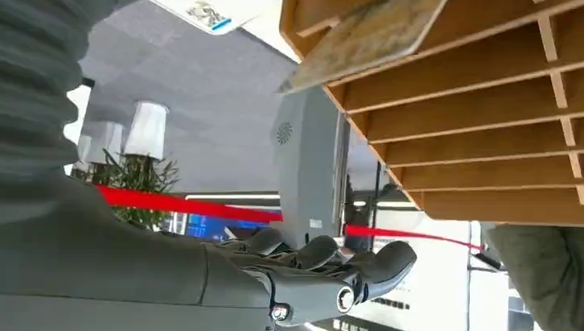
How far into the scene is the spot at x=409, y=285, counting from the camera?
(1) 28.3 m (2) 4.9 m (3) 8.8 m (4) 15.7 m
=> 2
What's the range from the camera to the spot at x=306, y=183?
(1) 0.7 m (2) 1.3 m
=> 2
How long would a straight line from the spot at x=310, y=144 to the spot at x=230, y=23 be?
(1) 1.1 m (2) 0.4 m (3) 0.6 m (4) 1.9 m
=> 1
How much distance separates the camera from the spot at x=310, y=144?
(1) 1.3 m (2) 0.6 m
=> 1
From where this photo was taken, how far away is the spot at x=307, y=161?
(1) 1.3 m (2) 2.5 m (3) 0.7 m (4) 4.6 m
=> 1
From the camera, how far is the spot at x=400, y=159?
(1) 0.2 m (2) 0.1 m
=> 1
